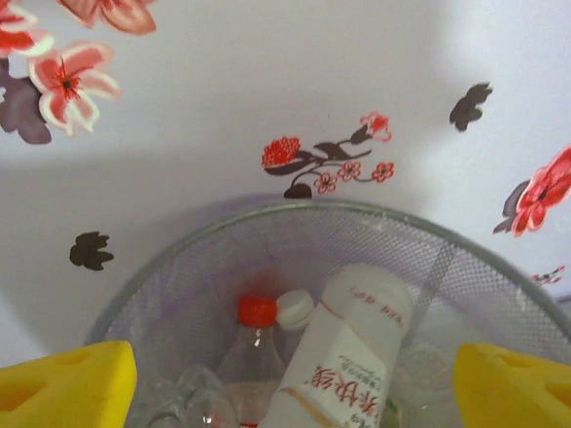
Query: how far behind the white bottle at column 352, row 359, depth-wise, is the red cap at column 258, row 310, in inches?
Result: 3.0
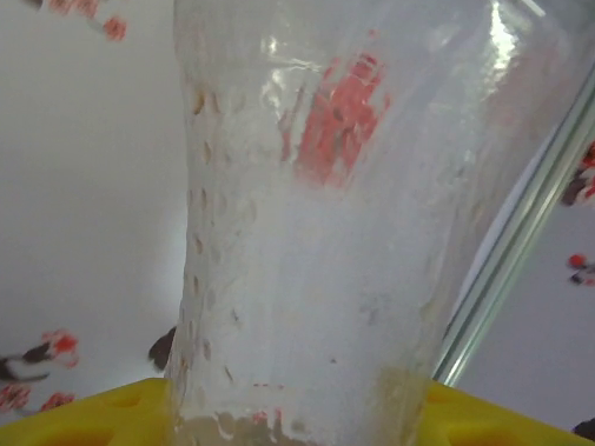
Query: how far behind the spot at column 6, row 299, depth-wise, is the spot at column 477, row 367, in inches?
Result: 14.5
